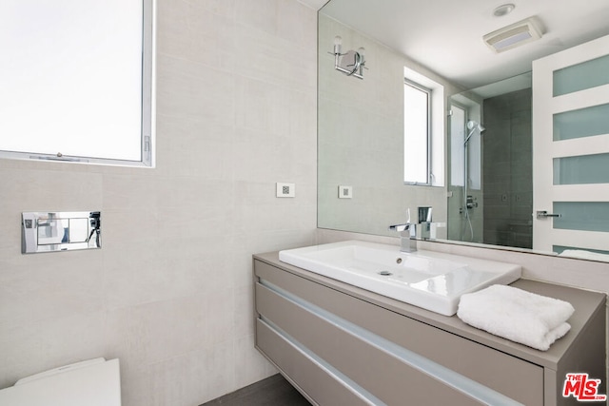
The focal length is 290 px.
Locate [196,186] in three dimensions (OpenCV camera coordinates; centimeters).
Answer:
(-56, -8, 151)

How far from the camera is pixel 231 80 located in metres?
1.63

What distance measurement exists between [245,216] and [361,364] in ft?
3.27

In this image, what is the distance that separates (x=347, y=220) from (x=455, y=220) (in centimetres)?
71

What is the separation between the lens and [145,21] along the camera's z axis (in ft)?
4.69

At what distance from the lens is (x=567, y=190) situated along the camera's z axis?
3.41 feet

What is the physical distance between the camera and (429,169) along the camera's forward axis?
151cm

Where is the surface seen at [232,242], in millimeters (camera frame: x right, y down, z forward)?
(-408, 227, 1646)

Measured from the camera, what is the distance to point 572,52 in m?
1.02

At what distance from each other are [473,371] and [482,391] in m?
0.05

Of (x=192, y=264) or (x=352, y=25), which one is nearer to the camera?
(x=192, y=264)

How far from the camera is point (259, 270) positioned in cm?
164

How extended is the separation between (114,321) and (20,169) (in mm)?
735

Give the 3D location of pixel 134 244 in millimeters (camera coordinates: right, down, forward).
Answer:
(-791, 195, 1350)

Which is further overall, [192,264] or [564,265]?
[192,264]

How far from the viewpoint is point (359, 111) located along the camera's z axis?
1.94m

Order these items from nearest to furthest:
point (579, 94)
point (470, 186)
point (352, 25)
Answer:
point (579, 94)
point (470, 186)
point (352, 25)

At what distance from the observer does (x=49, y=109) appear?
124cm

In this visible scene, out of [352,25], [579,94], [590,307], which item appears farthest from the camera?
[352,25]

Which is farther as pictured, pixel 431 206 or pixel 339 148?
pixel 339 148

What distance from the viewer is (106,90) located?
135 centimetres

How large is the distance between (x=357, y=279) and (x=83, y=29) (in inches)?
63.1

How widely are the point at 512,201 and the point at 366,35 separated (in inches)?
52.5
